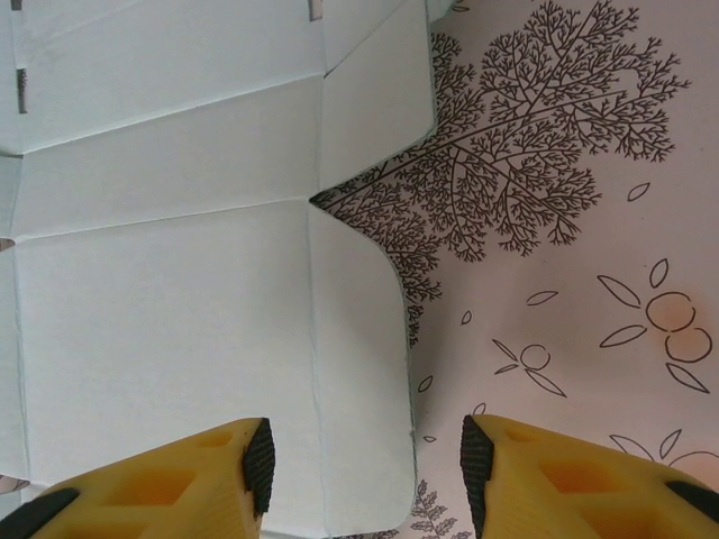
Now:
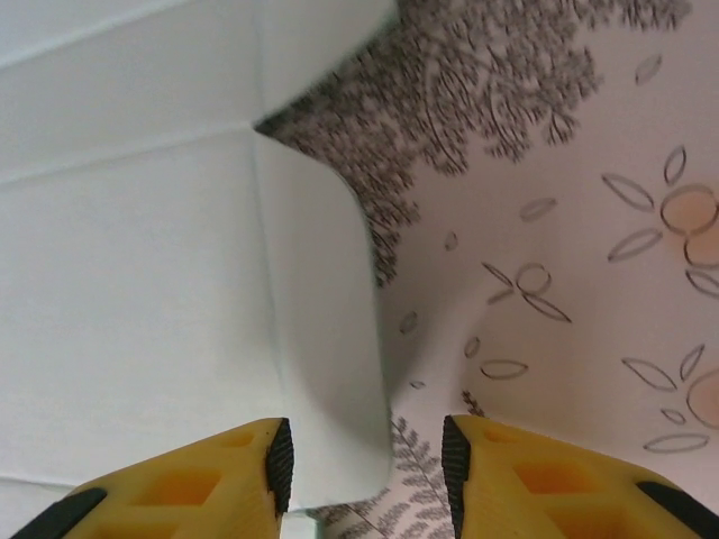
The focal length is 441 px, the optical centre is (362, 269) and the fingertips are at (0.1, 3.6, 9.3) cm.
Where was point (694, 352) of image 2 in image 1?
[673, 434]
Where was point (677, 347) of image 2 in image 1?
[658, 428]
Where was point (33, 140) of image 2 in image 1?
[118, 196]
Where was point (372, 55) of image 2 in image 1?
[410, 156]
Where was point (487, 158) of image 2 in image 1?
[501, 251]
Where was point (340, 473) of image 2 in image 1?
[368, 503]
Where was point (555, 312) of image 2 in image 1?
[553, 387]
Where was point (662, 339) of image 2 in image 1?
[644, 420]
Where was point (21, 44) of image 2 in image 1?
[118, 116]
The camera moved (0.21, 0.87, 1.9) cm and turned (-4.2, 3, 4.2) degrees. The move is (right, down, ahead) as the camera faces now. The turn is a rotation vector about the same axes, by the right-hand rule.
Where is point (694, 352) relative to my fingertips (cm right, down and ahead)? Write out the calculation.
Same point in image 1: (673, 434)
Lens distortion: small
Without the rotation = (673, 434) rotated by (4.2, -3, -4.2) degrees = (643, 372)
Disparity in x = 643 - 694 = -51 px
Pixels from centre = 643 - 362 = 281 px
Depth = (focal length * move right - pixels from centre * move ahead) / disparity = (441 * 0.21 - 281 * 1.9) / (-51) = (92.61 - 533.9) / (-51) = -441.29 / (-51) = 8.7 cm
Right of the camera = (x - centre x) * depth / focal length = (694 - 362) * 8.7 / 441 = 6.5 cm
Down from the camera = (y - centre y) * depth / focal length = (352 - 269) * 8.7 / 441 = 1.6 cm
From the fingertips = (right, down, depth) - fingertips = (6.5, 1.6, 8.7) - (0.1, 3.6, 9.3) = (6.4, -2.0, -0.6) cm
Between the fingers? no
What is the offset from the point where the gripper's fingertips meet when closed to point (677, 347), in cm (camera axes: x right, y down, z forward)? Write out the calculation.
Same point in image 1: (658, 428)
Lens distortion: small
Without the rotation = (658, 428) rotated by (4.2, -3, -4.2) degrees = (629, 368)
Disparity in x = 629 - 677 = -48 px
Pixels from centre = 629 - 362 = 267 px
Depth = (focal length * move right - pixels from centre * move ahead) / disparity = (441 * 0.21 - 267 * 1.9) / (-48) = (92.61 - 507.3) / (-48) = -414.69 / (-48) = 8.6 cm
Right of the camera ≈ 6.3 cm
Down from the camera ≈ 1.6 cm
From the fingertips = (right, down, depth) - fingertips = (6.3, 1.6, 8.6) - (0.1, 3.6, 9.3) = (6.2, -2.0, -0.7) cm
Between the fingers? no
